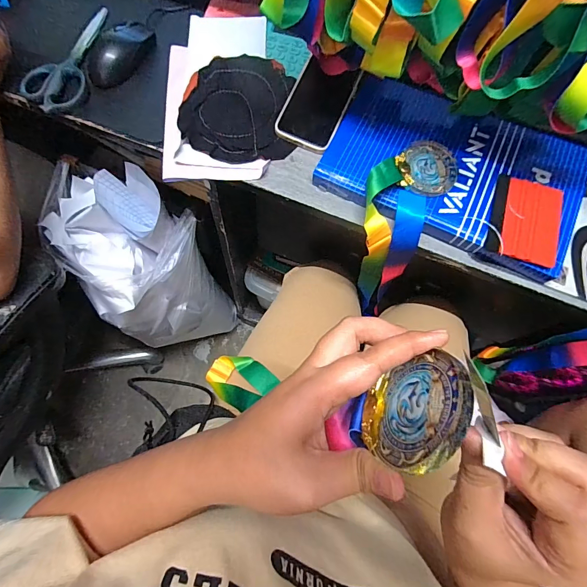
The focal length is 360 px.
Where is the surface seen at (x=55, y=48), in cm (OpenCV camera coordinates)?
(-33.7, -34.7, 50.2)

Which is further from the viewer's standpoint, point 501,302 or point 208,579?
point 501,302

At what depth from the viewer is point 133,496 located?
0.759 feet

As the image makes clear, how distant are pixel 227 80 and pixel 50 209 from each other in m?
0.363

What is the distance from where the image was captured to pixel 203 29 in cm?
49.8

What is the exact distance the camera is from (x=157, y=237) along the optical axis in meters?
0.551

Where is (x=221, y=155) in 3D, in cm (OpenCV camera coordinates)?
(-8.9, -17.1, 44.4)

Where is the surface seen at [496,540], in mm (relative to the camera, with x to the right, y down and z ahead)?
(109, 133, 197)

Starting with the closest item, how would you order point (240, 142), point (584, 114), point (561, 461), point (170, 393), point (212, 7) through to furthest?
point (561, 461) < point (584, 114) < point (240, 142) < point (212, 7) < point (170, 393)

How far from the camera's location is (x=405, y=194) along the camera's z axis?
41.3 centimetres

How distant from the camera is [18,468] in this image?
80.9 cm

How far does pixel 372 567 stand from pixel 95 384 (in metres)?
0.914

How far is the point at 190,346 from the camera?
1.021m

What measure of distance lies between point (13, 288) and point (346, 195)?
0.406 m

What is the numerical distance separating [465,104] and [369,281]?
0.816 feet

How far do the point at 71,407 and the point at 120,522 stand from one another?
0.835 metres

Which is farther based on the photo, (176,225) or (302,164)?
(176,225)

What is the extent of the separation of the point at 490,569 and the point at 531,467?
6.6cm

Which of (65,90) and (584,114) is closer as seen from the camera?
(584,114)

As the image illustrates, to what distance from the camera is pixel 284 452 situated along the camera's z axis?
0.187m

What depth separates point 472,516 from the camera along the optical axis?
0.200m

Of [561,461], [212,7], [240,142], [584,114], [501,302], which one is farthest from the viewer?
[501,302]

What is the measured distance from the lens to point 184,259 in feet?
1.970
